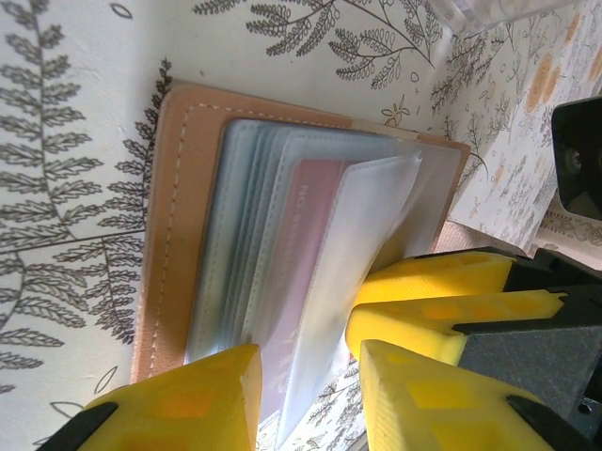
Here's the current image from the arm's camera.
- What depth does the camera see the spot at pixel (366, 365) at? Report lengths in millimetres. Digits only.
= 85
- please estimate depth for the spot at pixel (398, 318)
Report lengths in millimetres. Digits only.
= 111
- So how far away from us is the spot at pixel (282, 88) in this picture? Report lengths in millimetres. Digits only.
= 88
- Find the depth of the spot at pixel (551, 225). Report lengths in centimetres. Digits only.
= 60.7
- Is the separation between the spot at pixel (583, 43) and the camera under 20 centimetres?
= No.
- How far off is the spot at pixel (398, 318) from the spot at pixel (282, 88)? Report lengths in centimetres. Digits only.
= 7.3
